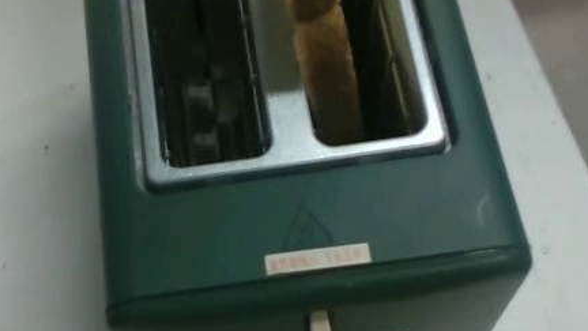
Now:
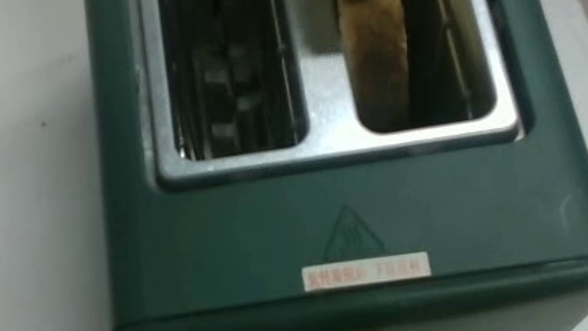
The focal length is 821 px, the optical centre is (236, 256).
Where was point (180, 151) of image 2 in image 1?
[165, 161]
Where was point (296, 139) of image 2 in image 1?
[263, 150]
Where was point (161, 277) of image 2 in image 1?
[148, 263]
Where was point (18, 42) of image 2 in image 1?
[24, 74]
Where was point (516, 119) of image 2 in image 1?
[444, 134]
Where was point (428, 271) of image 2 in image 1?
[368, 259]
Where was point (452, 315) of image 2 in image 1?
[390, 296]
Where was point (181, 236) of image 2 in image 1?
[165, 230]
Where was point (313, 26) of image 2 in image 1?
[278, 58]
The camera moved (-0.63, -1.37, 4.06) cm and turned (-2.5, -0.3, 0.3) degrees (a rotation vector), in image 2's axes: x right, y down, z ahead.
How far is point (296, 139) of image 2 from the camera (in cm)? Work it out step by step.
In image 1: (263, 150)
Lens distortion: small
Without the rotation = (263, 150) rotated by (2.5, 0.3, -0.3) degrees = (267, 113)
Disparity in x = 267 - 296 = -29 px
Pixels from centre = 267 - 236 = 31 px
Depth = (focal length · move right - pixels from centre · move ahead) / disparity = (821 · (-0.63) - 31 · 4.06) / (-29) = (-517.23 - 125.86) / (-29) = -643.09 / (-29) = 22.2 cm
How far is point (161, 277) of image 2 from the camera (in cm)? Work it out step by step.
In image 1: (148, 263)
Lens distortion: small
Without the rotation = (148, 263) rotated by (2.5, 0.3, -0.3) degrees = (152, 228)
Disparity in y = 228 - 277 = -49 px
Pixels from centre = 228 - 256 = -28 px
Depth = (focal length · move down - pixels from centre · move ahead) / disparity = (821 · (-1.37) - (-28) · 4.06) / (-49) = (-1124.77 - (-113.68)) / (-49) = -1011.09 / (-49) = 20.6 cm
